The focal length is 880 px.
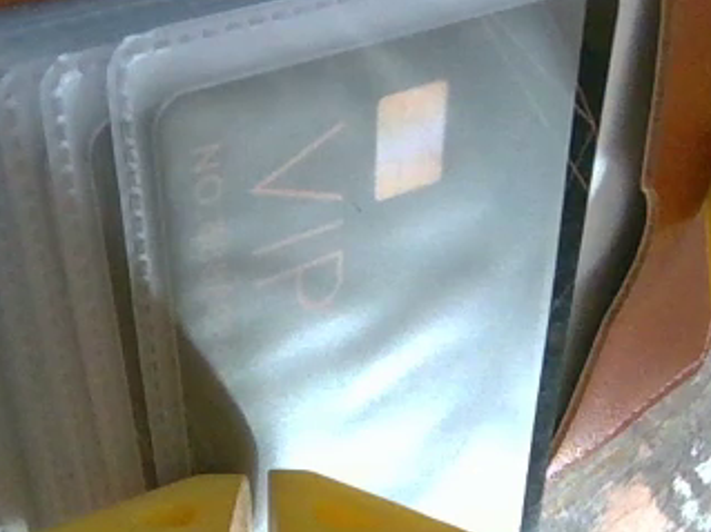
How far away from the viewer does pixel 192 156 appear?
0.073 m

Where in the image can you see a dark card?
(593, 103)

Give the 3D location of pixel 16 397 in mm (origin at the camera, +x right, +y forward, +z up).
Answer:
(-30, 76, -12)

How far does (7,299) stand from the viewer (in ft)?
0.231

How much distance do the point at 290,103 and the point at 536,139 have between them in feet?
0.120

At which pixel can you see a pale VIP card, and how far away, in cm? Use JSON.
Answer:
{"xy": [384, 303], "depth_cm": 9.6}

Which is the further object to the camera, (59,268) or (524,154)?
(524,154)

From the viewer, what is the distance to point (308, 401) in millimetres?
95

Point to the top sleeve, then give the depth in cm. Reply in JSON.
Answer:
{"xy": [183, 103], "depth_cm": 7.1}

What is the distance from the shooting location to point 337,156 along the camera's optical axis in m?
0.083

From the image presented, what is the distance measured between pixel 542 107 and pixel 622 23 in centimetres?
3.0

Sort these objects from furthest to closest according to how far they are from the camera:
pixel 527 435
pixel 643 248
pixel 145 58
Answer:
pixel 643 248 → pixel 527 435 → pixel 145 58

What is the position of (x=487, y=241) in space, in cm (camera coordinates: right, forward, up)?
(1.5, 10.4, 0.3)

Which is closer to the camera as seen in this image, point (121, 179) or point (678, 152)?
point (121, 179)

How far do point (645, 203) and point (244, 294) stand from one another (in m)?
0.091

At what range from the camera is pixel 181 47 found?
68 millimetres

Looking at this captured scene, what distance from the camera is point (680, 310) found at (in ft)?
0.577

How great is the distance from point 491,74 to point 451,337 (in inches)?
1.25

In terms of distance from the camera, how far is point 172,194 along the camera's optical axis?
0.242ft

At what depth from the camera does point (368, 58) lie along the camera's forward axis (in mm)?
81
